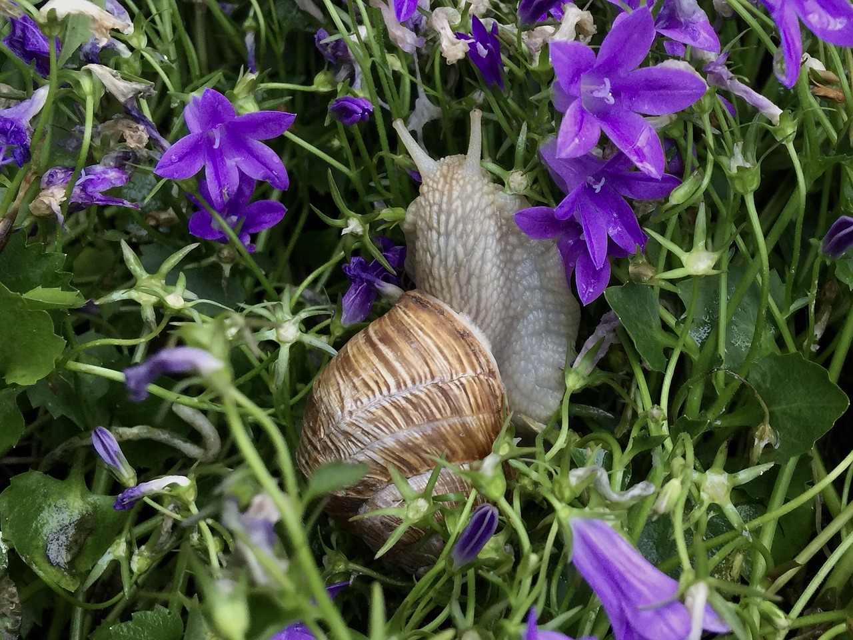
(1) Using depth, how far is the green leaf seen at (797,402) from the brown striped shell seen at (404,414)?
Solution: 0.062 metres
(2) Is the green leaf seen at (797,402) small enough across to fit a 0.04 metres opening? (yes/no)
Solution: yes
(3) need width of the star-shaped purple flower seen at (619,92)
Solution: 0.023 metres
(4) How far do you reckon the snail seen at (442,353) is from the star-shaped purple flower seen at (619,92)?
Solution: 0.051 metres
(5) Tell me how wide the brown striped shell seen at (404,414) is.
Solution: 0.040 metres
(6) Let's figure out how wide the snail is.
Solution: 0.034 metres
